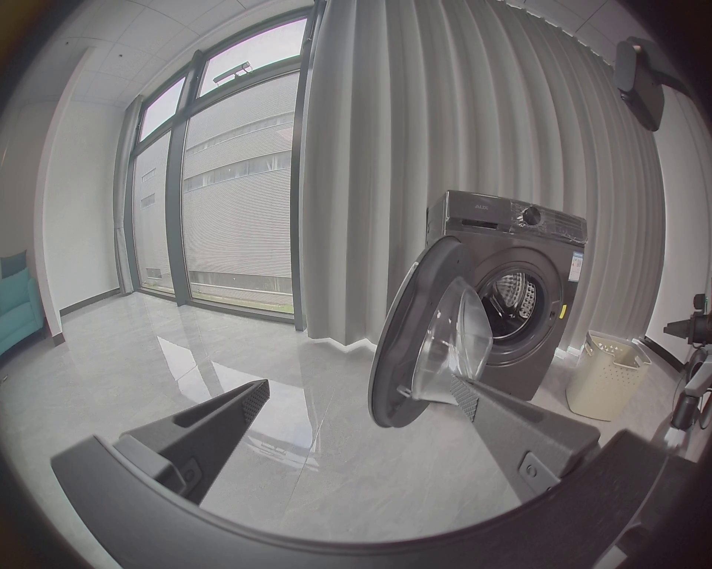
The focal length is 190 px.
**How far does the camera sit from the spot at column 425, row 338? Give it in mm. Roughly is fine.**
307

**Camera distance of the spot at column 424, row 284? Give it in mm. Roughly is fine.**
277

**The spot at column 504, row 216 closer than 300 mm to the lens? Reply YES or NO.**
NO.

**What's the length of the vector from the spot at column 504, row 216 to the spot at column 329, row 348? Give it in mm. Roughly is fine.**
1100

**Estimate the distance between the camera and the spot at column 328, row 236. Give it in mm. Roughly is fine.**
1054

